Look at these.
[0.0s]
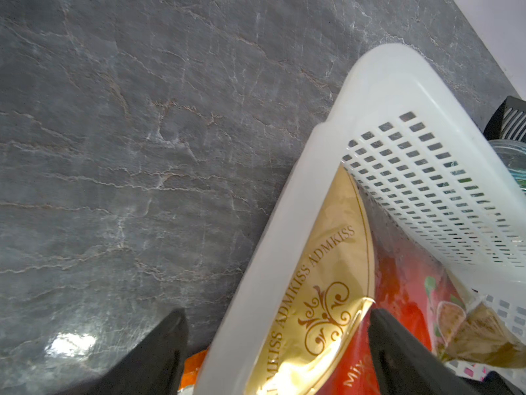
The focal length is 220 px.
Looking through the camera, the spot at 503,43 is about 31.3 centimetres away.
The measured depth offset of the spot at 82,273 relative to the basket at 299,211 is 6.5 centimetres.
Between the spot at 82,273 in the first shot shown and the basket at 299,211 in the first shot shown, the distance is 15.0 centimetres.
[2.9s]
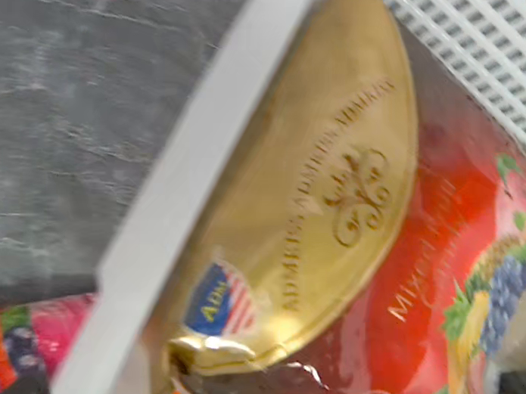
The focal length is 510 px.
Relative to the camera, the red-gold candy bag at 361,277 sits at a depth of 22.1 centimetres.
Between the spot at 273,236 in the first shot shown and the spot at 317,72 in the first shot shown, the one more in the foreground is the spot at 273,236 in the first shot shown.
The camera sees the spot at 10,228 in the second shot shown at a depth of 22.8 centimetres.
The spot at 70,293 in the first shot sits 14.8 centimetres from the camera.
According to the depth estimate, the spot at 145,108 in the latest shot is 24.9 centimetres from the camera.
